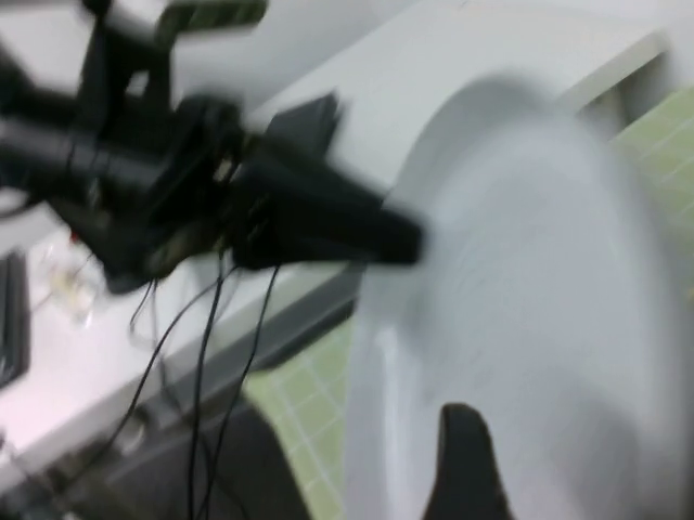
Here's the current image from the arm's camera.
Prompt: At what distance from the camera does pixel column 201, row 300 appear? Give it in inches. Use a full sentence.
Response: The camera is separated from pixel column 201, row 300 by 32.3 in.

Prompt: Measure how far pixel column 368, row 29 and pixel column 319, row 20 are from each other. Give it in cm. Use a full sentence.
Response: Taking depth into account, pixel column 368, row 29 and pixel column 319, row 20 are 11.6 cm apart.

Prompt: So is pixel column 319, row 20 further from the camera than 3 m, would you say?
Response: No.

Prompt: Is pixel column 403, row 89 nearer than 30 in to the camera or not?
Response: No.

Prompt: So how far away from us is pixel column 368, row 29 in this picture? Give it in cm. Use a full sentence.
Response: The distance between the lens and pixel column 368, row 29 is 144.2 cm.

